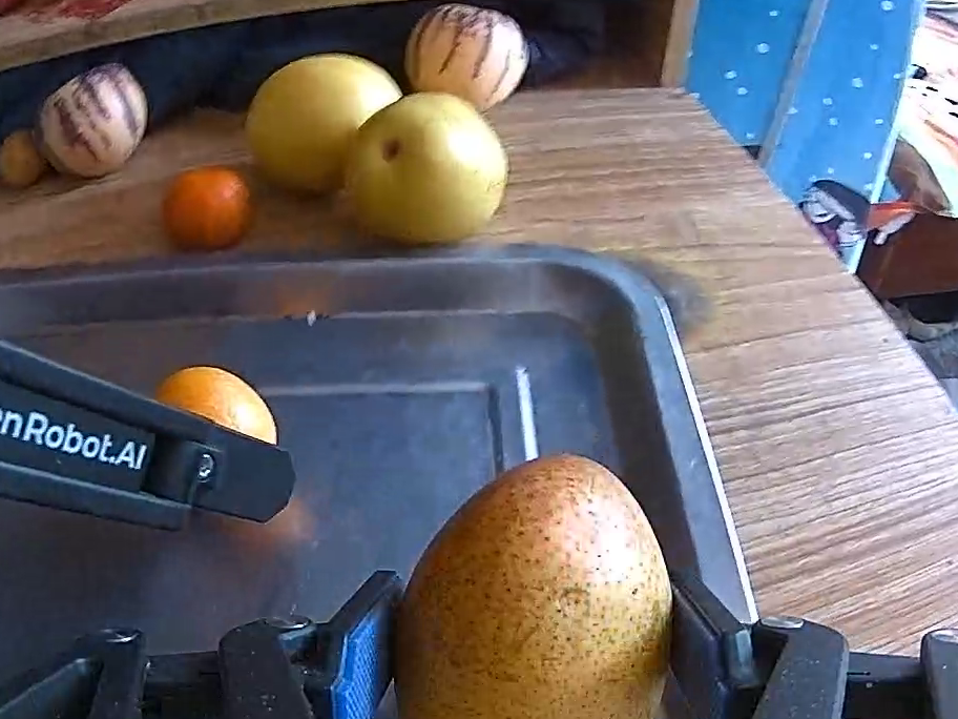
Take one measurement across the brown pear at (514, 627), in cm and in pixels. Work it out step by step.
Actual span ≈ 4.4 cm
Edges: (397, 621), (670, 635)
Apparent span = sqrt((670 - 397)^2 + (635 - 621)^2) = 273 px
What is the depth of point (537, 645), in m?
0.111
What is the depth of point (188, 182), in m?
0.256
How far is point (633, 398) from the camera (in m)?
0.225
